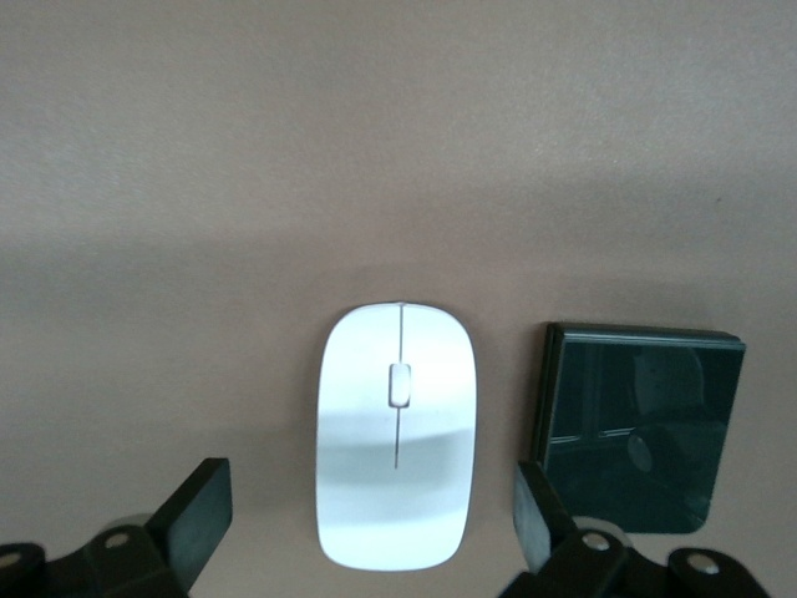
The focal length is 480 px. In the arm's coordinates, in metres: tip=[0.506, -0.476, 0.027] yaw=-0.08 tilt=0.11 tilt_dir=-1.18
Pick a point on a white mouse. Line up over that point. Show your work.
White mouse: at (396, 436)
Where the gripper would land: (372, 477)
Error right in the picture ≈ 0.010 m
Error up in the picture ≈ 0.016 m
Picture right, in the arm's axes = (cos(yaw), sin(yaw)) = (cos(-0.08), sin(-0.08)) = (0.997, -0.080)
Picture up, in the arm's axes = (-sin(yaw), cos(yaw)) = (0.080, 0.997)
Move = error right × picture right + error up × picture up = 0.010 × (0.997, -0.080) + 0.016 × (0.080, 0.997) = (0.011, 0.015) m
Goal = tip + move = (0.506, -0.476) + (0.011, 0.015) = (0.517, -0.461) m
Length of the move = √(0.011² + 0.015²) = 0.019 m
Lined up already (within 0.02 m)? 0.019 < 0.02, so yes
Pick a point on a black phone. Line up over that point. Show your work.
Black phone: at (641, 425)
Where the gripper would land: (372, 477)
Error right in the picture ≈ 0.105 m
Error up in the picture ≈ 0.008 m
Picture right, in the arm's axes = (cos(yaw), sin(yaw)) = (cos(-0.08), sin(-0.08)) = (0.997, -0.080)
Picture up, in the arm's axes = (-sin(yaw), cos(yaw)) = (0.080, 0.997)
Move = error right × picture right + error up × picture up = 0.105 × (0.997, -0.080) + 0.008 × (0.080, 0.997) = (0.105, 0.000) m
Goal = tip + move = (0.506, -0.476) + (0.105, 0.000) = (0.611, -0.476) m
Length of the move = √(0.105² + 0.000²) = 0.105 m
Lined up already (within 0.02 m)? 0.105 ≥ 0.02, so no
